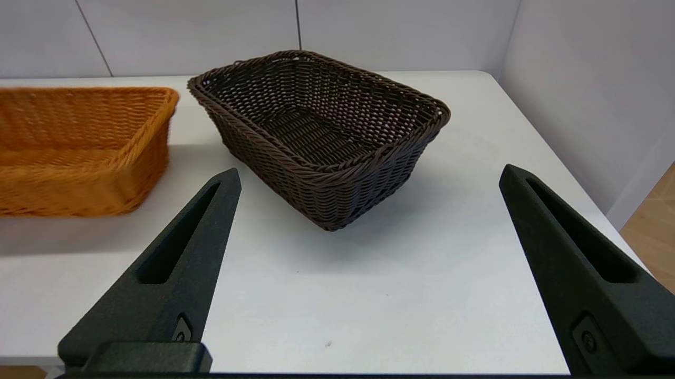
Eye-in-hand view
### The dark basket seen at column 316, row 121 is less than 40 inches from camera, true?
yes

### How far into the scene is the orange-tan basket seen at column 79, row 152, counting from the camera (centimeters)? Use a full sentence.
The depth of the orange-tan basket seen at column 79, row 152 is 49.3 centimeters.

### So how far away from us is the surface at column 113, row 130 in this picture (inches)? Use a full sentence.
The z-distance from the camera to the surface at column 113, row 130 is 19.1 inches.

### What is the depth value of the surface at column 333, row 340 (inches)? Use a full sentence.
From where the picture was taken, the surface at column 333, row 340 is about 10.6 inches away.

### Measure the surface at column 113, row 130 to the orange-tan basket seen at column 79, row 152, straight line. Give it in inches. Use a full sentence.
The actual distance between the surface at column 113, row 130 and the orange-tan basket seen at column 79, row 152 is close to 2.5 inches.

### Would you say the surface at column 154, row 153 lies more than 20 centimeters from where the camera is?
yes

